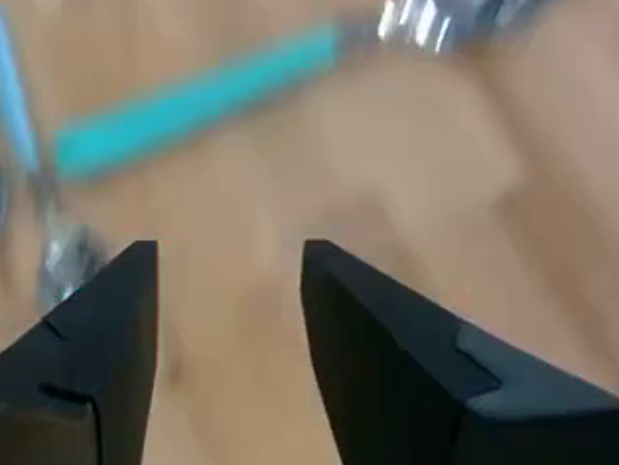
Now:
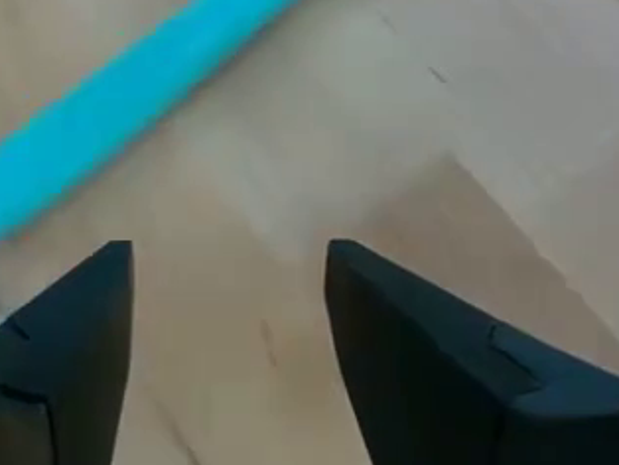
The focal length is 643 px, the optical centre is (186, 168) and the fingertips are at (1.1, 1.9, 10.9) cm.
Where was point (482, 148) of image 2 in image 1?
[394, 192]
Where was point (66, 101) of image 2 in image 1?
[151, 98]
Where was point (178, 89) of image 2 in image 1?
[220, 108]
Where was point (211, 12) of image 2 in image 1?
[254, 65]
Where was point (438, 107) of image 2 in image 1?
[373, 161]
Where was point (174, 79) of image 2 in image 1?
[221, 103]
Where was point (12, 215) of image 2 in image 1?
[97, 166]
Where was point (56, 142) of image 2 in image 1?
[139, 123]
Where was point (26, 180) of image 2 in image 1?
[115, 142]
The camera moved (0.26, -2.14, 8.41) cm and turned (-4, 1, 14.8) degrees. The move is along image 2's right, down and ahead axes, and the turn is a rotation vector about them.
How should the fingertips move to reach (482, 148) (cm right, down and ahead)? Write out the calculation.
Match in image 1: (394, 192)
Lens distortion: small
Without the rotation = (394, 192) rotated by (4, -1, -14.8) degrees = (376, 95)
Shift in x = 376 - 482 = -106 px
Pixels from centre = 376 - 186 = 190 px
Depth = (focal length * move right - pixels from centre * move ahead) / shift = (643 * 0.26 - 190 * 8.41) / (-106) = (167.18 - 1597.9) / (-106) = -1430.72 / (-106) = 13.5 cm
Right of the camera = (x - centre x) * depth / focal length = (482 - 186) * 13.5 / 643 = 6.2 cm
Down from the camera = (y - centre y) * depth / focal length = (148 - 168) * 13.5 / 643 = -0.4 cm
From the fingertips = (right, down, depth) - fingertips = (6.2, -0.4, 13.5) - (1.1, 1.9, 10.9) = (5.1, -2.3, 2.6) cm
Is that point where the fingertips would close? no
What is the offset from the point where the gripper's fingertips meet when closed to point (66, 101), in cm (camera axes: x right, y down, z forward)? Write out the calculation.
Match in image 1: (151, 98)
Lens distortion: small
Without the rotation = (151, 98) rotated by (4, -1, -14.8) degrees = (117, 65)
Shift in x = 117 - 66 = 51 px
Pixels from centre = 117 - 186 = -69 px
Depth = (focal length * move right - pixels from centre * move ahead) / shift = (643 * 0.26 - (-69) * 8.41) / 51 = (167.18 - (-580.29)) / 51 = 747.47 / 51 = 14.7 cm
Right of the camera = (x - centre x) * depth / focal length = (66 - 186) * 14.7 / 643 = -2.7 cm
Down from the camera = (y - centre y) * depth / focal length = (101 - 168) * 14.7 / 643 = -1.5 cm
From the fingertips = (right, down, depth) - fingertips = (-2.7, -1.5, 14.7) - (1.1, 1.9, 10.9) = (-3.8, -3.4, 3.8) cm
Is that point where the fingertips would close? no
